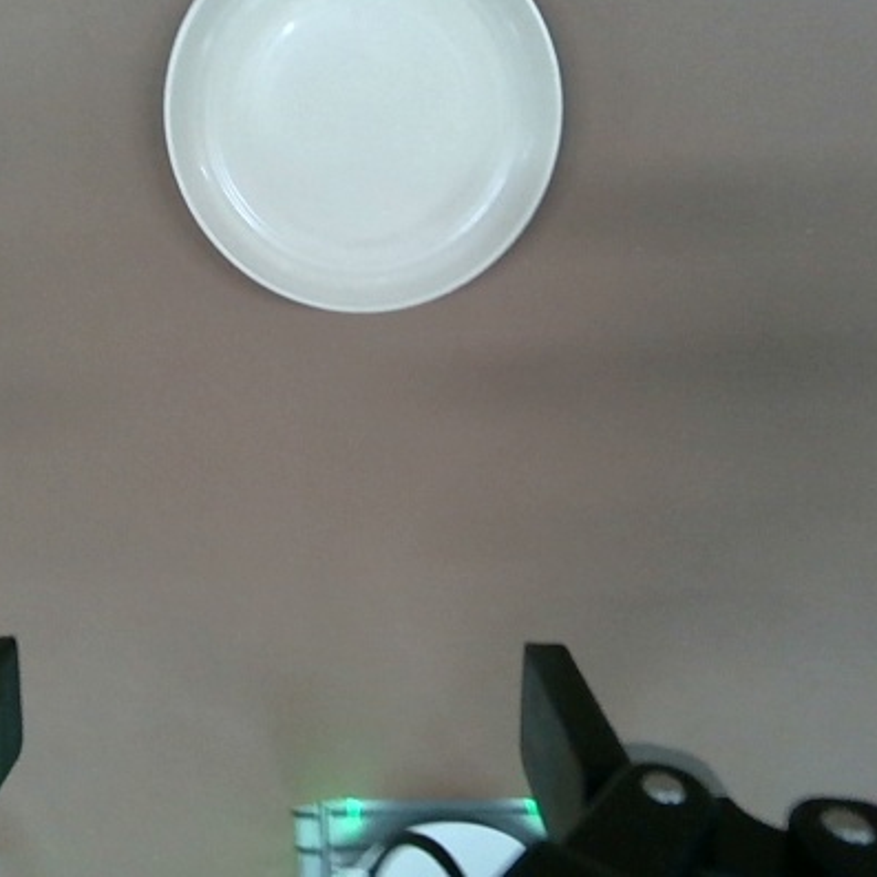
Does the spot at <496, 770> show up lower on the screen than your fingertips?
Yes.
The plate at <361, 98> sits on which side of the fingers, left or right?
That's right.
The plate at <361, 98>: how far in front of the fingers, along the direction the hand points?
29.7 centimetres along the approach axis.
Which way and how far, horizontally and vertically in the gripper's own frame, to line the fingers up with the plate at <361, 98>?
Go 2.7 centimetres right and 15.6 centimetres up.
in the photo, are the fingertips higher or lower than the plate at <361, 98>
The fingertips are lower in the photo.
